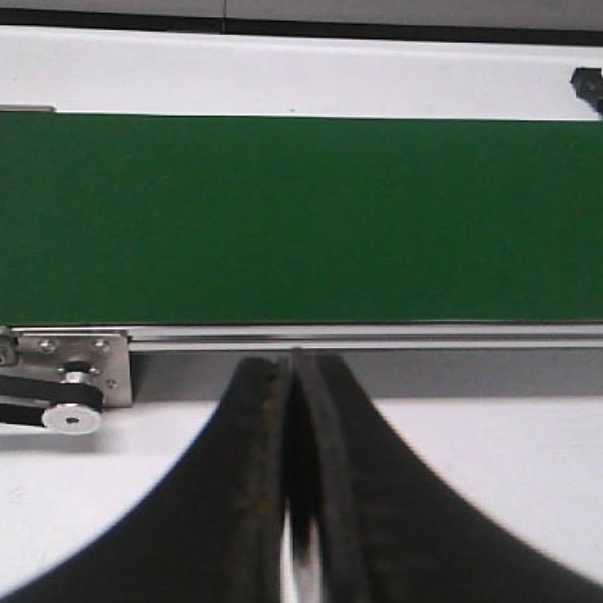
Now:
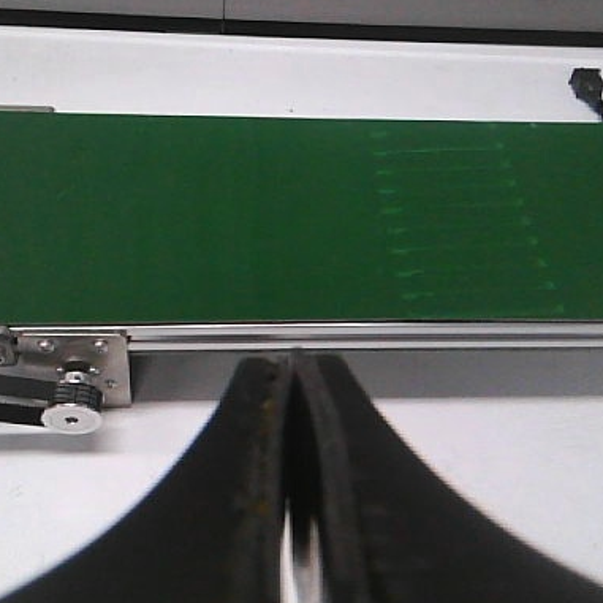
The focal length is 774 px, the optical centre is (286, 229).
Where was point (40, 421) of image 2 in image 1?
[40, 422]
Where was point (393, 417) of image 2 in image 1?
[393, 417]
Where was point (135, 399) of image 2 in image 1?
[136, 399]
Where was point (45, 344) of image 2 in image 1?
[45, 344]
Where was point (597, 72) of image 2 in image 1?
[598, 71]
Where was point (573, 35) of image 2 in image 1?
[575, 34]
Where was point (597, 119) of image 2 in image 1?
[598, 118]
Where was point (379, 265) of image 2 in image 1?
[379, 265]
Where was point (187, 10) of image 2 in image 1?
[188, 9]
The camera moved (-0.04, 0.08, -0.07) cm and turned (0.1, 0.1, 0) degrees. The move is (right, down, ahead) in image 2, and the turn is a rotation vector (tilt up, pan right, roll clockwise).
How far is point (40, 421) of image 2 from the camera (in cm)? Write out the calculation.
Match in image 1: (40, 422)
Lens distortion: small
With the camera's turn undone = (40, 422) rotated by (-0.1, -0.1, 0) degrees = (38, 424)
Shift in y = 424 - 421 = 3 px, too small to triangulate
Depth by eye ≈ 37.1 cm
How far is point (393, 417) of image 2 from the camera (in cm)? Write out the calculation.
Match in image 1: (393, 417)
Lens distortion: small
With the camera's turn undone = (393, 417) rotated by (-0.1, -0.1, 0) degrees = (392, 418)
Shift in x = 392 - 393 = -1 px, too small to triangulate
Depth by eye ≈ 41.8 cm
